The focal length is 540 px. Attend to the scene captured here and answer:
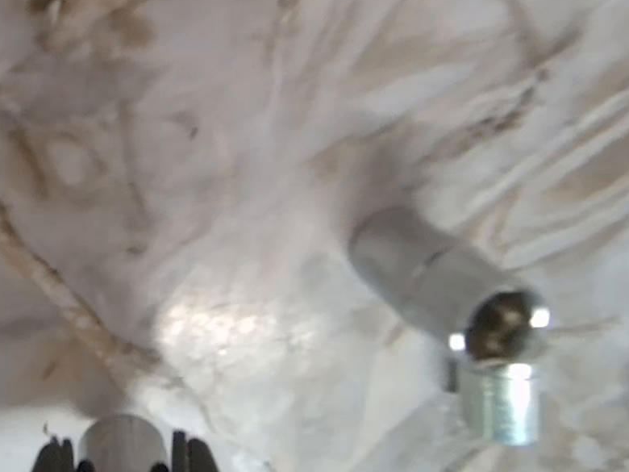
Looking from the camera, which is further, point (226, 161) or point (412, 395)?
point (412, 395)

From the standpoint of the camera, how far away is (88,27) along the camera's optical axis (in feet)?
0.261

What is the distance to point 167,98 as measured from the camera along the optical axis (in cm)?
9.0

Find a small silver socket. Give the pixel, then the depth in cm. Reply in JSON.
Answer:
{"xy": [122, 455], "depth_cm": 8.8}

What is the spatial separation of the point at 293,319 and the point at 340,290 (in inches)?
0.43

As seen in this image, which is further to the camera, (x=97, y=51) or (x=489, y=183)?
(x=489, y=183)

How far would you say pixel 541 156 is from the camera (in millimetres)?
131

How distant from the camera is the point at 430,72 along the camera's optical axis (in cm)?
11.2

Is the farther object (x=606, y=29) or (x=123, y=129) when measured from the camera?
(x=606, y=29)

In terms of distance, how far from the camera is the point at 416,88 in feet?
0.367

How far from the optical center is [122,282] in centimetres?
9.9

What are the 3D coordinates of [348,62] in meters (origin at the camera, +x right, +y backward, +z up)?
(0.006, -0.103, 0.029)

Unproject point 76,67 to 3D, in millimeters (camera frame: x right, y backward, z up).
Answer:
(-38, -81, 26)

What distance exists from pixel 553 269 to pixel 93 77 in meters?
0.108

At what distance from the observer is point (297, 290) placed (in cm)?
11.7

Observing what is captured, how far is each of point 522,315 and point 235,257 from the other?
1.79 inches

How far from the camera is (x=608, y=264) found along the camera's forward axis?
0.150m
